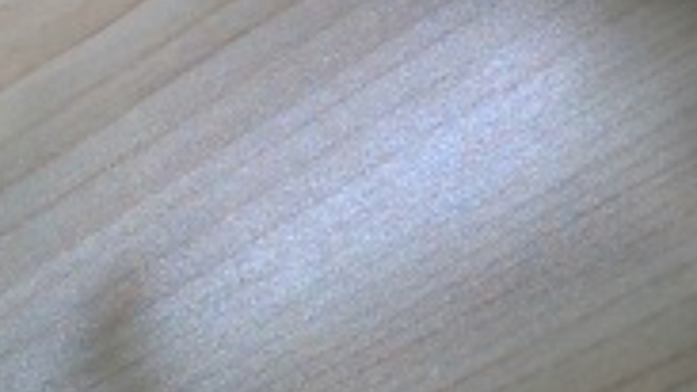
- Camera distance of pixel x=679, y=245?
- about 11.4 cm
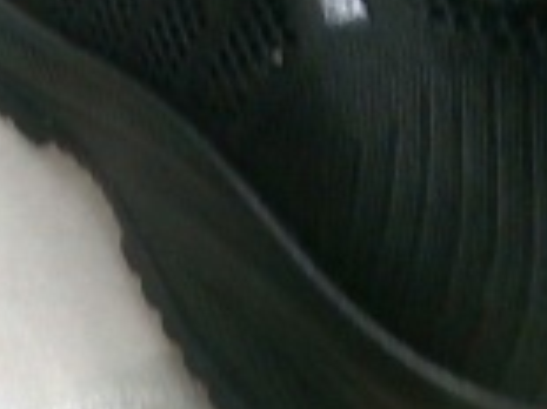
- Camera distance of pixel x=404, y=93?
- about 13.6 cm
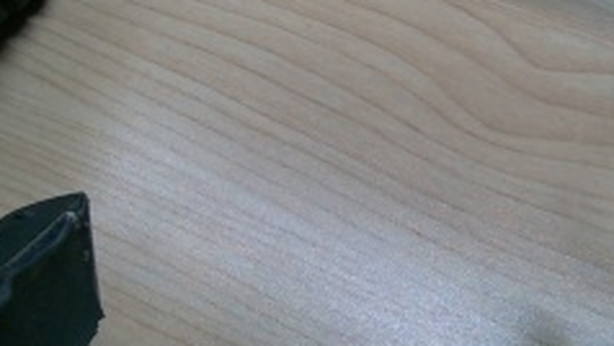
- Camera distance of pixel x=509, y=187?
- about 13.3 cm
